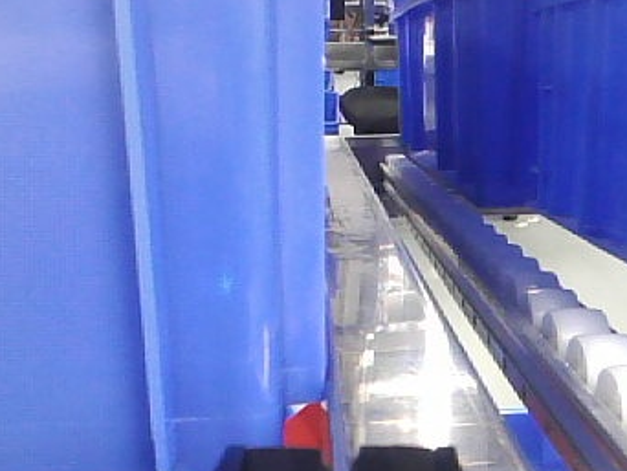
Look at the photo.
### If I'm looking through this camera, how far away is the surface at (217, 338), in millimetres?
Its depth is about 212 mm.

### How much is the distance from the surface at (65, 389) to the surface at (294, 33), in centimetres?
It's about 10.0 cm.

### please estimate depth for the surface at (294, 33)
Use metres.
Depth: 0.218 m.

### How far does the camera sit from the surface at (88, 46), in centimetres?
18.0 cm from the camera.

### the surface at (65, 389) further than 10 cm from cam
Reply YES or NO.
YES

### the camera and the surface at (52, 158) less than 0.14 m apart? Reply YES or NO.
NO

